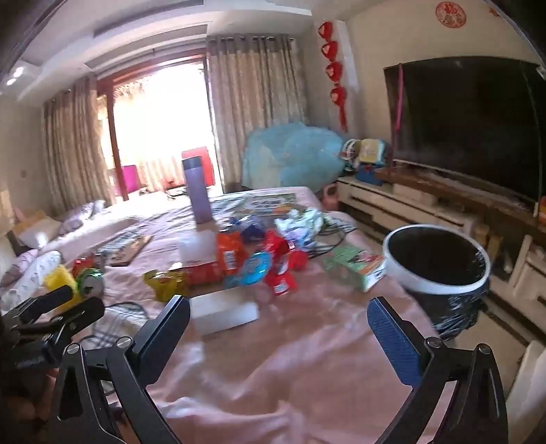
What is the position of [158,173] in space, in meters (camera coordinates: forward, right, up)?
(3.347, -2.018, 0.890)

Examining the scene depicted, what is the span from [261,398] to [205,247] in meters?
0.28

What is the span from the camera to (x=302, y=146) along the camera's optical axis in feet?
6.09

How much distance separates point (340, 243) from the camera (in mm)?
384

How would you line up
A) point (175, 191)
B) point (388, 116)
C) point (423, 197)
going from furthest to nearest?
point (175, 191) > point (388, 116) > point (423, 197)

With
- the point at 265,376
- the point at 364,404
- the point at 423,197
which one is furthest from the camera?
the point at 423,197

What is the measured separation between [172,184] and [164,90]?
1676 millimetres

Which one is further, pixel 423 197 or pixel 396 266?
pixel 423 197

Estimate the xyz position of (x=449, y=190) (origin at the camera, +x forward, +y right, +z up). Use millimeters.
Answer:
(804, 890, 180)

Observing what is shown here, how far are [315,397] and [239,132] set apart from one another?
2.57 meters

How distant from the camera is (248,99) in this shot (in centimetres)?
224.1

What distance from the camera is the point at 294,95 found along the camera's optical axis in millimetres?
2362

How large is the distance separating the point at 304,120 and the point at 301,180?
1.25 m

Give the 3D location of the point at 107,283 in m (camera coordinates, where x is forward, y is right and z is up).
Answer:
(0.353, -0.369, -0.128)

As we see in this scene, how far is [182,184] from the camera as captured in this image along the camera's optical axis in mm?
3544

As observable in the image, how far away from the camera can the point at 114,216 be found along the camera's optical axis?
1.51 meters

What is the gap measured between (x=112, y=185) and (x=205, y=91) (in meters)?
1.65

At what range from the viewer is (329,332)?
211 mm

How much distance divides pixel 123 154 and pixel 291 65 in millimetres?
2990

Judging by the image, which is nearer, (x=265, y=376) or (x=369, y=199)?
(x=265, y=376)

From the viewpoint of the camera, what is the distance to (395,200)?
1166mm

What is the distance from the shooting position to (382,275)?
10.50 inches

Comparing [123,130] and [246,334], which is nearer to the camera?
[246,334]
